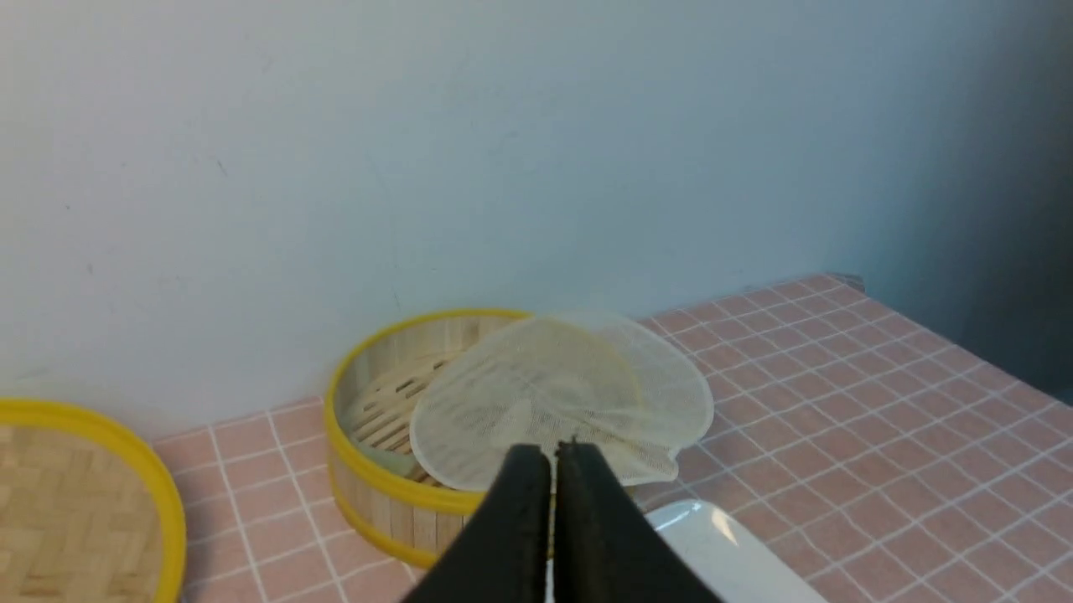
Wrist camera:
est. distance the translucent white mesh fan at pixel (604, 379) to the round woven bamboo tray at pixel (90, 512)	39.9 cm.
